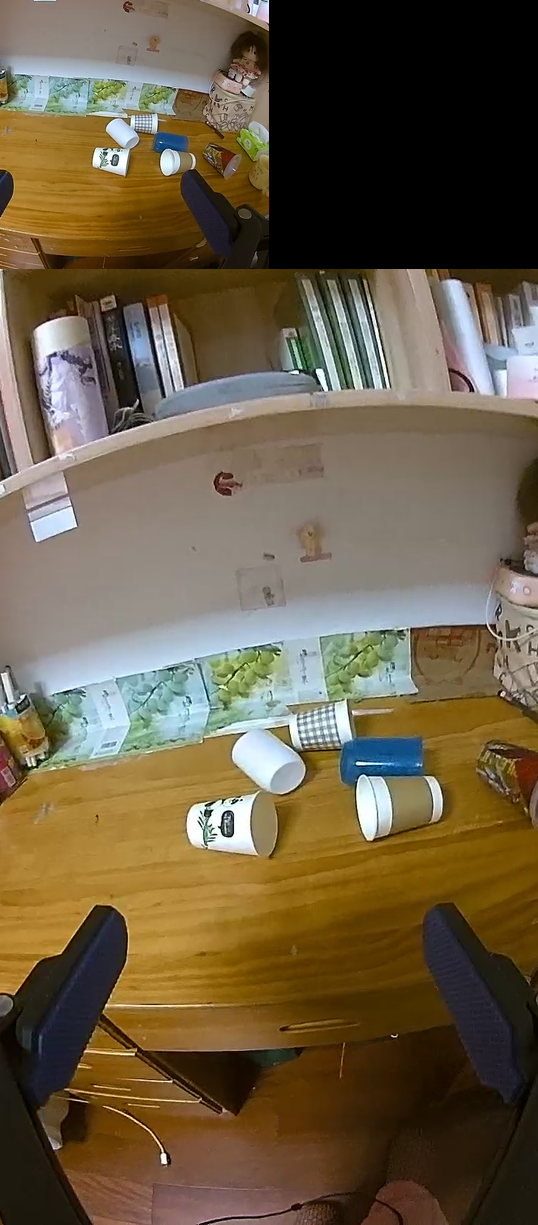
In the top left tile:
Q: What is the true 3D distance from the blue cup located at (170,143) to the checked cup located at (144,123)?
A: Estimated: 111 mm.
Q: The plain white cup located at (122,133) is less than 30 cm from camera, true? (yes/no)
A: no
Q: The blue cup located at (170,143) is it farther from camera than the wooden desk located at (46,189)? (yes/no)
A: yes
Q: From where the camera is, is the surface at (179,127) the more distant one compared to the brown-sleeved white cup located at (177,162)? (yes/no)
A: yes
